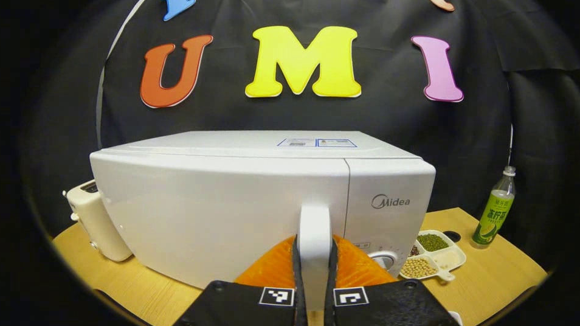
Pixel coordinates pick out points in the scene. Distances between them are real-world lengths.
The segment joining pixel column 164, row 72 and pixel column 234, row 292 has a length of seventy-eight centimetres.
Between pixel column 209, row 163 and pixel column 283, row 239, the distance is nine centimetres.
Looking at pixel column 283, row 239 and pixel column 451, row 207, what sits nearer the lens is pixel column 283, row 239.
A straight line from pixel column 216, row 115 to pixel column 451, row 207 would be ninety-four centimetres long.
